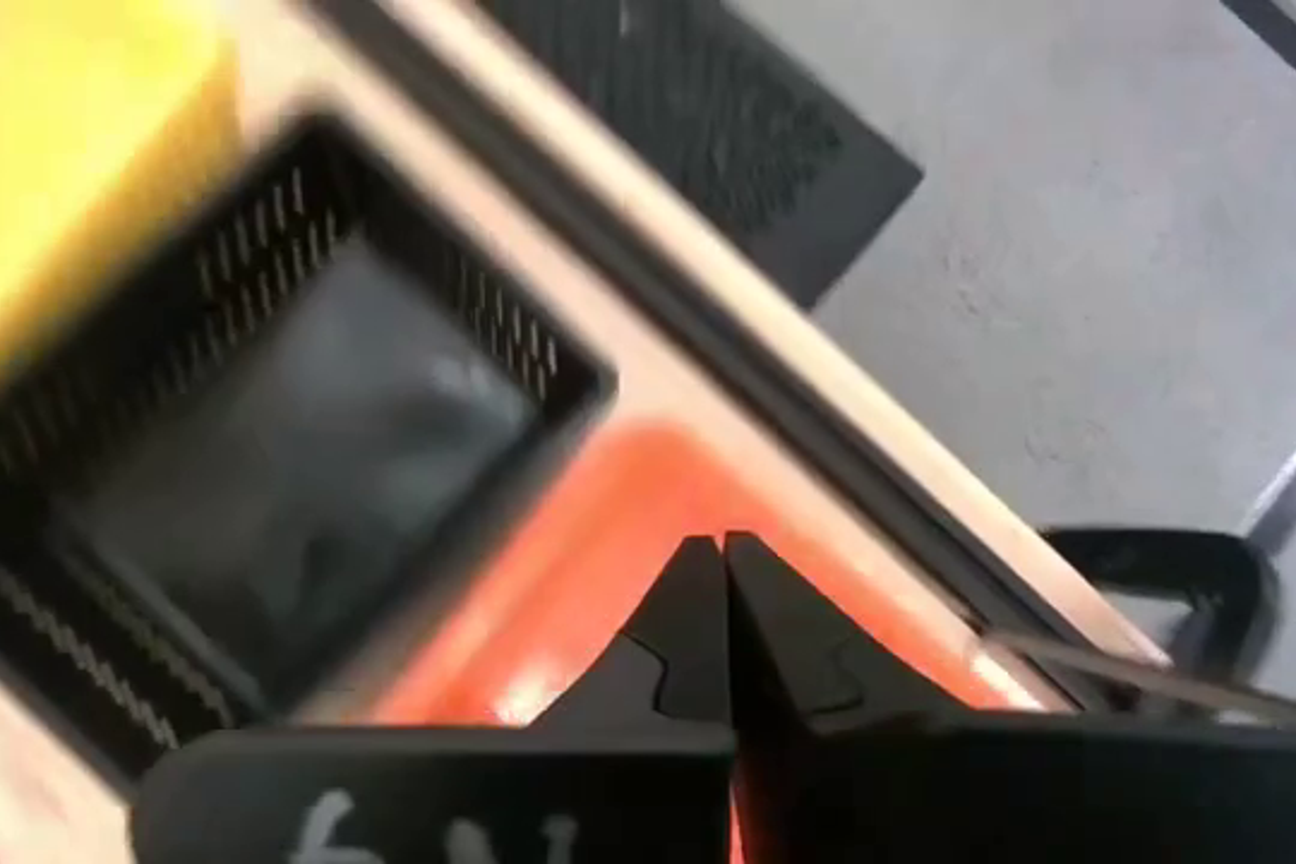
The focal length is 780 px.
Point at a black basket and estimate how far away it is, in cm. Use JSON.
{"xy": [130, 675], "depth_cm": 20.1}
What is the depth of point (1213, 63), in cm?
135.5
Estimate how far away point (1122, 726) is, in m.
0.036
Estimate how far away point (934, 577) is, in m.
0.305
